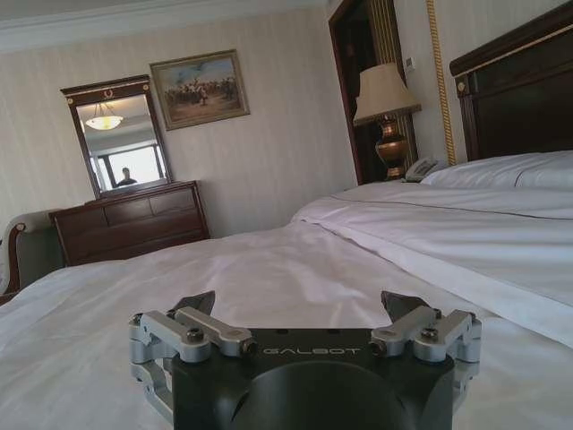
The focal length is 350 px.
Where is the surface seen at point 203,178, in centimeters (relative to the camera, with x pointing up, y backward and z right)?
(37.7, -336.0, -75.3)

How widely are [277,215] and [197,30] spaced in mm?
1874

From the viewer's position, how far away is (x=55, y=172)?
3.13 meters

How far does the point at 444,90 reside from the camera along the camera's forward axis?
1982 millimetres

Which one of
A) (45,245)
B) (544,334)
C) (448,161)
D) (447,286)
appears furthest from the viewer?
(45,245)

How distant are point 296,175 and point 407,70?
4.876 ft

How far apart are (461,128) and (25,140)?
344.0cm

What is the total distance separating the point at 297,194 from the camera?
3.53 meters

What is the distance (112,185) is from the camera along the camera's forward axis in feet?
10.43

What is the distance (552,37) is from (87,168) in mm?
3308

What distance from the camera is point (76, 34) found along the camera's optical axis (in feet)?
9.93

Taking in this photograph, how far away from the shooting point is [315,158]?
351.9 cm

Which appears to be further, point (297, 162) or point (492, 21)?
point (297, 162)

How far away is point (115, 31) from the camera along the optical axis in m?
3.08

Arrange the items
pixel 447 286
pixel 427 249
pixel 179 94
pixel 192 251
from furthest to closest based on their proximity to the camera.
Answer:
pixel 179 94 → pixel 192 251 → pixel 427 249 → pixel 447 286

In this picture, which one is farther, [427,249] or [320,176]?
[320,176]

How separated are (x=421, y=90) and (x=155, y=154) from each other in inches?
90.55

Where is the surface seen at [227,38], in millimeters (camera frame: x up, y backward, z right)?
(1680, -3256, -510)

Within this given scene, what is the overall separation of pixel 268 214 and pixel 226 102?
3.738 feet

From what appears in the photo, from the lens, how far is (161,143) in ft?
10.58

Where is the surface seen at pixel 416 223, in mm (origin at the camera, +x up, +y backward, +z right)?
(-11, -685, 262)

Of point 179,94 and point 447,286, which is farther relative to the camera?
point 179,94

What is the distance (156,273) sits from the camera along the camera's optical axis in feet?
3.26
